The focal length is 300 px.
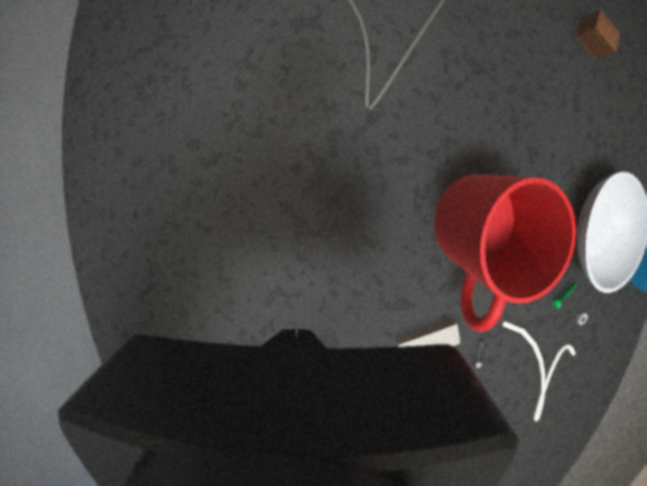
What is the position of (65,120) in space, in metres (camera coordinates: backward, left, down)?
(-0.219, 0.270, -0.127)

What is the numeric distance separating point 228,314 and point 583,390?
487mm

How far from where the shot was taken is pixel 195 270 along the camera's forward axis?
252 millimetres

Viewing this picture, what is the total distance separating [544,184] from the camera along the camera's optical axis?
150 mm

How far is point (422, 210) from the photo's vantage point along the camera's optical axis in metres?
0.238

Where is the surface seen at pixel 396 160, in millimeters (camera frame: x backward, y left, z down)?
(-229, -57, -65)

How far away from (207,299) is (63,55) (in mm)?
310

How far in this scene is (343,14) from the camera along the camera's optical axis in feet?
0.660

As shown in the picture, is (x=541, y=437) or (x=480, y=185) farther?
(x=541, y=437)

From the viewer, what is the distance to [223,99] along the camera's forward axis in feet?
0.719

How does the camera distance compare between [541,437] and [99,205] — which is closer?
[99,205]

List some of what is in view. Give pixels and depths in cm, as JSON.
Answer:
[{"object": "bolt", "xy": [479, 353], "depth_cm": 26.2}, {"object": "mug", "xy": [512, 242], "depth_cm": 23.1}, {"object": "bowl", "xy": [613, 230], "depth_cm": 23.3}, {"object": "block", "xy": [432, 334], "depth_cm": 24.9}, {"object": "nut", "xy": [581, 318], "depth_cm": 26.1}]

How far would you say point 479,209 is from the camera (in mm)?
168

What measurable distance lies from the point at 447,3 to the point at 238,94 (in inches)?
7.95

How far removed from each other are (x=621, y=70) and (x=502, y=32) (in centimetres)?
19.0

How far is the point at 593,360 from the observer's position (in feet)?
0.912

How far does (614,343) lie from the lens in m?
0.273

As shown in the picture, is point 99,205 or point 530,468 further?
point 530,468
